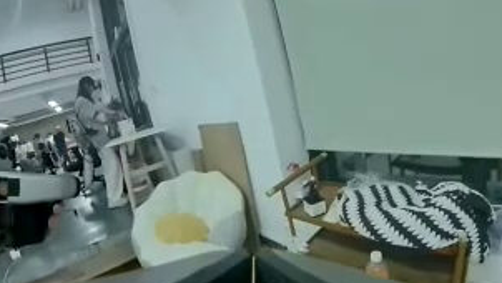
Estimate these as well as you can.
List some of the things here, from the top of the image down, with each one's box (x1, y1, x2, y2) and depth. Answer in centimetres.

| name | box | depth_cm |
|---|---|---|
| white egg-shaped cushion | [131, 171, 246, 266] | 188.5 |
| black white striped blanket | [339, 181, 494, 263] | 65.1 |
| plastic bottle | [364, 250, 389, 280] | 63.5 |

